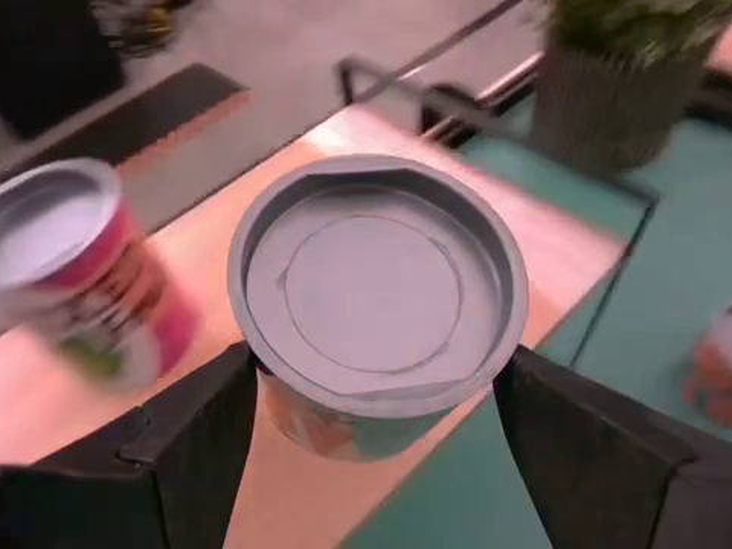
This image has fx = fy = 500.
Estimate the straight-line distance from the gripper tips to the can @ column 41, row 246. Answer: ~139 mm
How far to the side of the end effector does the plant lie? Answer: 210 mm to the right
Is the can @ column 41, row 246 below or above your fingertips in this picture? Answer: above
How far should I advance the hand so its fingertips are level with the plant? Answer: ~294 mm
